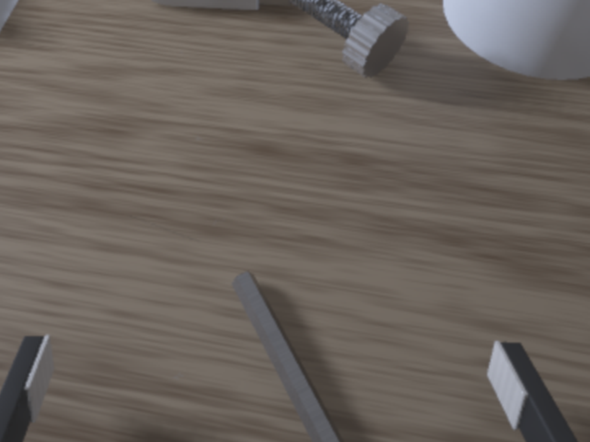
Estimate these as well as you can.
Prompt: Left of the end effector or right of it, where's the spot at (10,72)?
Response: Left

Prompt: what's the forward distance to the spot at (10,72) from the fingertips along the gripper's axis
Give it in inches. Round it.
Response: 4 inches

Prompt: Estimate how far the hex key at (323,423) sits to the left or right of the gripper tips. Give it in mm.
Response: Right 12 millimetres

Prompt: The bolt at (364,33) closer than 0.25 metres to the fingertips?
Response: Yes

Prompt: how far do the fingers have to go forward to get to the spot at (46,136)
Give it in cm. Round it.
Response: 7 centimetres

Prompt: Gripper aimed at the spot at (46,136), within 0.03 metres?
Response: No

